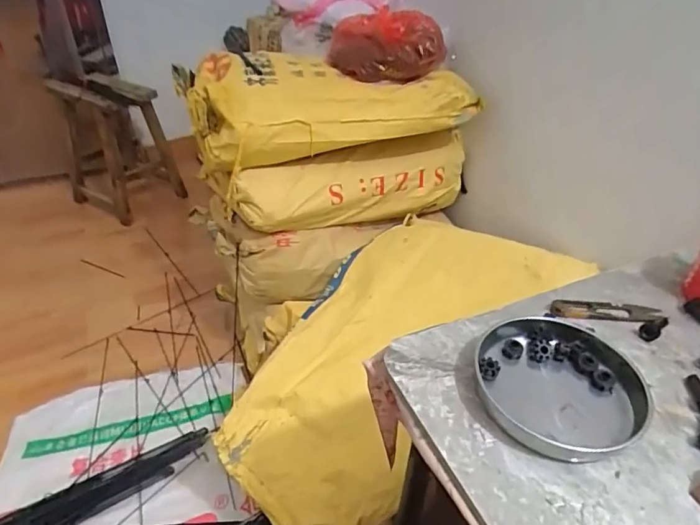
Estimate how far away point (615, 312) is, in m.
0.497
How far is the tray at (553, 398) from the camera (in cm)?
42.0
